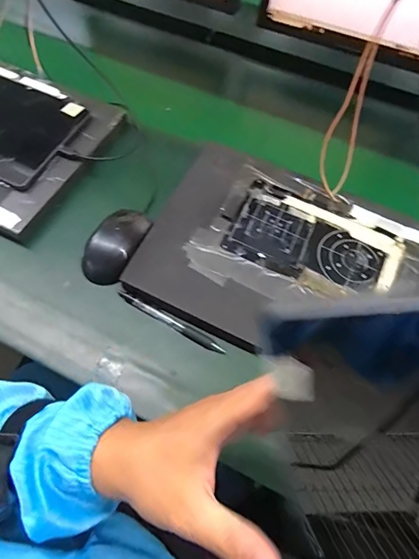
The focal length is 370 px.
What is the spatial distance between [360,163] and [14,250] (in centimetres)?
57.8

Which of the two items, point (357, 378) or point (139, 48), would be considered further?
point (139, 48)

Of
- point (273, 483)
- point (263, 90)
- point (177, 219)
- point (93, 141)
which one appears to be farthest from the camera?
point (263, 90)

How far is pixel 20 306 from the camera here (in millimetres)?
427

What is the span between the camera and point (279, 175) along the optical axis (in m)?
0.535

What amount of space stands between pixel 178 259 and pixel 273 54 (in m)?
0.587

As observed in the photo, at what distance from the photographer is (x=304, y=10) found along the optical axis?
0.644m

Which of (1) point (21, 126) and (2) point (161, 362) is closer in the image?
(2) point (161, 362)

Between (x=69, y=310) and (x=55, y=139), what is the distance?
244 mm

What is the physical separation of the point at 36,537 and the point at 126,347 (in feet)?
0.624

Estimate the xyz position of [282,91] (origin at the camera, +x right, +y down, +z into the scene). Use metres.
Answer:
(0.161, -0.420, 0.813)

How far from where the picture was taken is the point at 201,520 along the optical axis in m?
0.232

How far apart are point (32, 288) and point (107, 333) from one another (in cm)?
10.7

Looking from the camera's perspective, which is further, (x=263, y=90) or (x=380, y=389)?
(x=263, y=90)

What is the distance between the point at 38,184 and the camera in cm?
47.2

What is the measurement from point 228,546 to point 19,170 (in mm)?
461

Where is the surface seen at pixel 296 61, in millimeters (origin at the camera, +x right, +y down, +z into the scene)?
(186, -470, 777)

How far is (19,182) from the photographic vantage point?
463 millimetres

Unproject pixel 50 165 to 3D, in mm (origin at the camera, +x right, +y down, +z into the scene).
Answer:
(-217, -156, 485)

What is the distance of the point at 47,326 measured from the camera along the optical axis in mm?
425

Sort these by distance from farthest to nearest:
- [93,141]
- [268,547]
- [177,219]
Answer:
[93,141]
[177,219]
[268,547]

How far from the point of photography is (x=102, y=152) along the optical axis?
1.698 feet

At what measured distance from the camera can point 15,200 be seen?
45.8 cm
